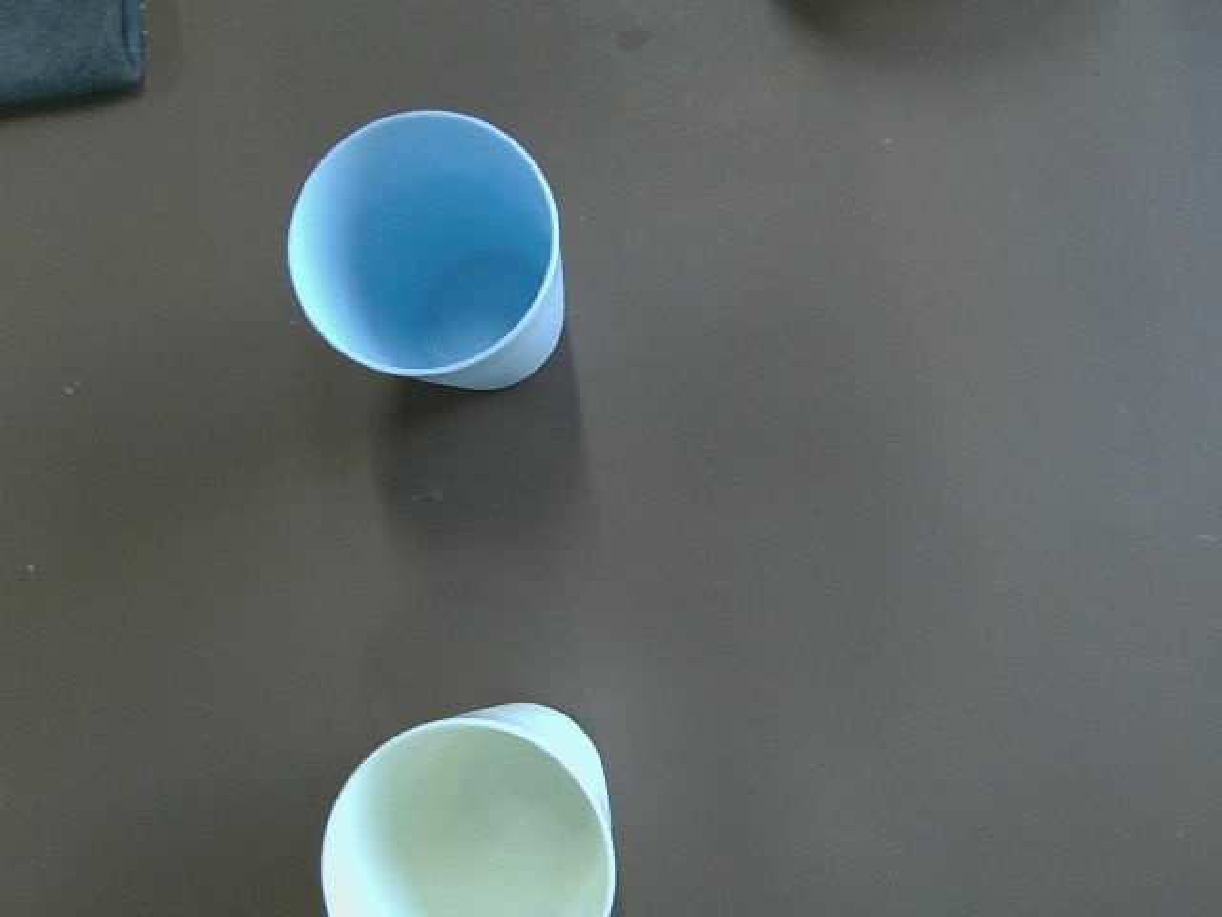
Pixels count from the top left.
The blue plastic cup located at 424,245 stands 8.3 centimetres high.
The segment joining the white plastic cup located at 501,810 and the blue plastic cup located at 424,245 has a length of 20.0 centimetres.
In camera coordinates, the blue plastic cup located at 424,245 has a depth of 31.0 centimetres.
